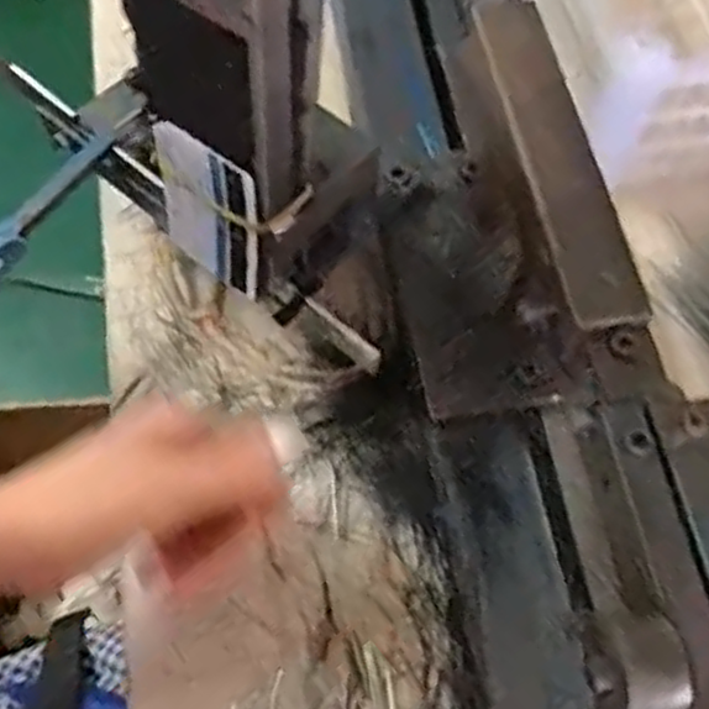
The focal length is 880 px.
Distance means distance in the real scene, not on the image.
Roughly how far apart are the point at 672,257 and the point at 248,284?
0.867 ft

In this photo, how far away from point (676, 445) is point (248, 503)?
16.2 cm

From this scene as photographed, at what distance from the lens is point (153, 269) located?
1.648ft

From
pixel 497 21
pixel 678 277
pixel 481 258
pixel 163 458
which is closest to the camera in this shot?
pixel 163 458

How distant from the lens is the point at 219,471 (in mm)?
345

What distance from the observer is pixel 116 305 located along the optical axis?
0.496 metres

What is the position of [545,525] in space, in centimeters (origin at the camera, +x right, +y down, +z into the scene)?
(8.8, 7.9, 41.2)

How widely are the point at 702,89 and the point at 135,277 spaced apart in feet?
1.066

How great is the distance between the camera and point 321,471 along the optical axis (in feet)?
1.508

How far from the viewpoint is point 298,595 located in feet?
1.425

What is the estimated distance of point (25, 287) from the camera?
124.0 centimetres

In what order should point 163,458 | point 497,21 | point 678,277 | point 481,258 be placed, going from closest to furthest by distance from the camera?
1. point 163,458
2. point 497,21
3. point 481,258
4. point 678,277

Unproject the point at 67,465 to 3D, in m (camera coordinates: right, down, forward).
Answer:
(-0.115, 0.044, 0.347)

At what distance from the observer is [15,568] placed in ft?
1.095

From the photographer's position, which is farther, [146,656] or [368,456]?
[368,456]

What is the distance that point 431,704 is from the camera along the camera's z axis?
0.411 metres

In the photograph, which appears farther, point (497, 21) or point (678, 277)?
point (678, 277)

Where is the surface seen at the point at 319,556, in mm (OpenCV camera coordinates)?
(-18, 101, 443)

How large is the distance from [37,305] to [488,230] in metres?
0.965

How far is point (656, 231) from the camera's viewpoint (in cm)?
52.7

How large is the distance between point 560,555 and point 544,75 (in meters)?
0.211

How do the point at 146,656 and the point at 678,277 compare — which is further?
the point at 678,277

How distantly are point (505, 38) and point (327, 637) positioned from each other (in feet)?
0.937
